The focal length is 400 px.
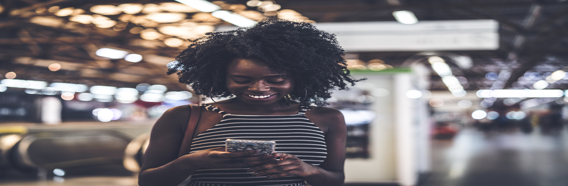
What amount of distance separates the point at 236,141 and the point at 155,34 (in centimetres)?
1281

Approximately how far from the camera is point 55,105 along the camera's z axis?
37.6 feet

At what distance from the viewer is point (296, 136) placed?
1.38m

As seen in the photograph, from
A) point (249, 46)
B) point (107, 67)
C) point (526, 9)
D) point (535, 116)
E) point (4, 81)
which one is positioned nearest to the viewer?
point (249, 46)

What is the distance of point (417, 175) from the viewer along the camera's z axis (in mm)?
7141

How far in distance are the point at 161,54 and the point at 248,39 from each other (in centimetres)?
1580

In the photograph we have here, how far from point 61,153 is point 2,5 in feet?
12.9

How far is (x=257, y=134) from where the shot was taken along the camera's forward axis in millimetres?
1346

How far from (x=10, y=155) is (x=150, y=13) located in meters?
4.69

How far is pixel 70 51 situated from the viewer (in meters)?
17.4

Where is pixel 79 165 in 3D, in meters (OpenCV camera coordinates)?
(-4.36, 1.55, 8.54)

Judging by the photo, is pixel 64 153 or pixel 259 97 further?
pixel 64 153

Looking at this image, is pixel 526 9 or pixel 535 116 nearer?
pixel 526 9

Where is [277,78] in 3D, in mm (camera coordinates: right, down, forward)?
(-23, -49, 1326)

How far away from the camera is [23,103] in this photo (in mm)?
10578

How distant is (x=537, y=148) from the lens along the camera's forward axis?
568 inches

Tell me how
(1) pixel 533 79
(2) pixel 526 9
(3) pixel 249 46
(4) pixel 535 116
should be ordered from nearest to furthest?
(3) pixel 249 46, (2) pixel 526 9, (1) pixel 533 79, (4) pixel 535 116

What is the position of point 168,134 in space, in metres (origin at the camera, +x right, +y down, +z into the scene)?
(-0.38, 0.14, 1.33)

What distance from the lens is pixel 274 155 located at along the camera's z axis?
1.15m

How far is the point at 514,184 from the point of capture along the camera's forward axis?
22.5ft

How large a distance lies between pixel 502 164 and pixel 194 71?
10.2m

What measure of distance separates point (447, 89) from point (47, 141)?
35.7 meters

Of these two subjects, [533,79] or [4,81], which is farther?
[533,79]
